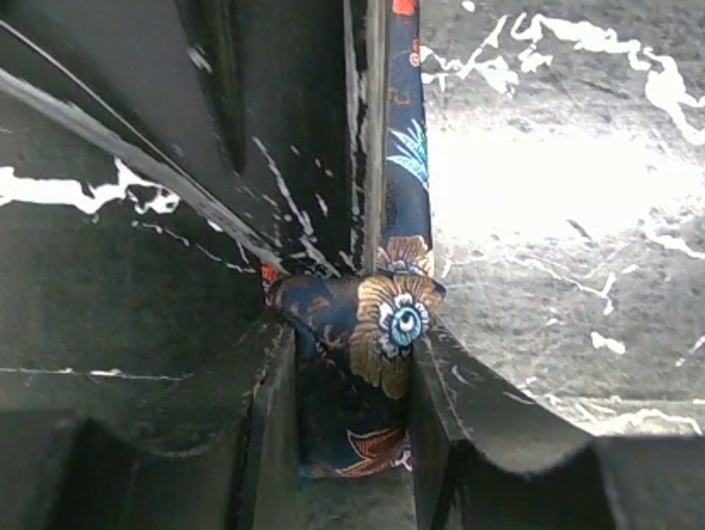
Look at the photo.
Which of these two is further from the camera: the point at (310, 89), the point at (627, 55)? It would be the point at (627, 55).
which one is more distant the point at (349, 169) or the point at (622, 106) The point at (622, 106), by depth.
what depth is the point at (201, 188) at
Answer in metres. Depth: 0.11 metres.
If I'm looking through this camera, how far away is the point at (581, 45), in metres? About 0.15 metres from the camera.
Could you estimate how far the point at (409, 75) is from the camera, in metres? About 0.14 metres.
